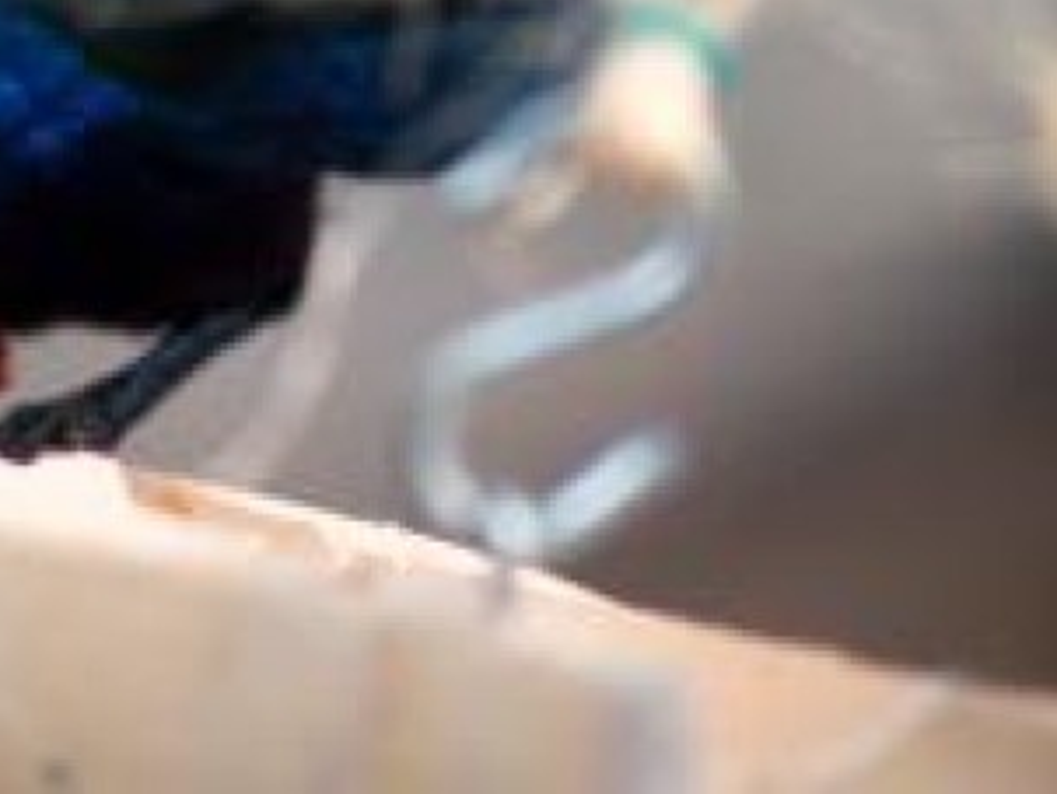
Find the distance between the teal ribbon @ (680, 36) and the camera. About 40.3 cm.
How far away does the metal wire @ (537, 348) sit from the point where this was shot? About 42.6 cm.
